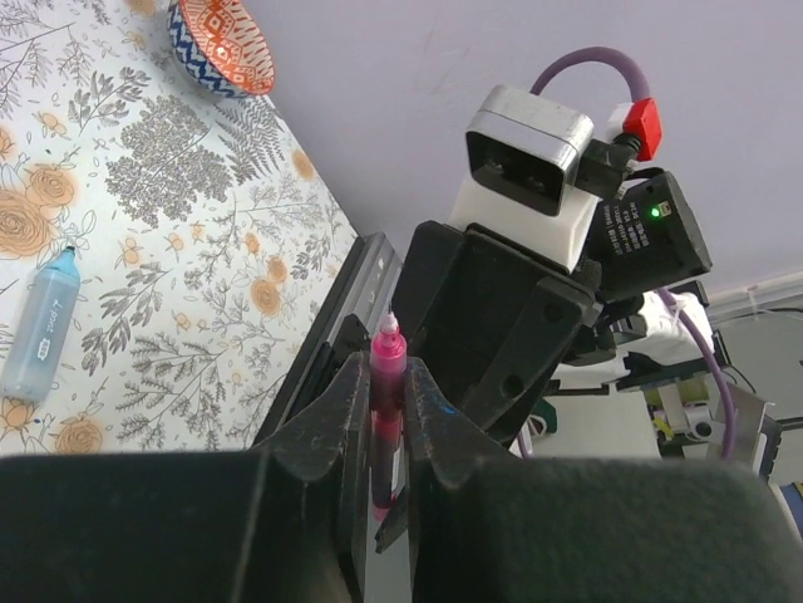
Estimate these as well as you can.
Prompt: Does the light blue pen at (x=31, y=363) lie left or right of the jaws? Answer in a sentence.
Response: In this image, the light blue pen at (x=31, y=363) sits on the gripper's left.

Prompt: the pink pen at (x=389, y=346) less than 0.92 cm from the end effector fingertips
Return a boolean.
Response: false

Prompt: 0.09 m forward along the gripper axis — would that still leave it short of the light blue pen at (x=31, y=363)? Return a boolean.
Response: false

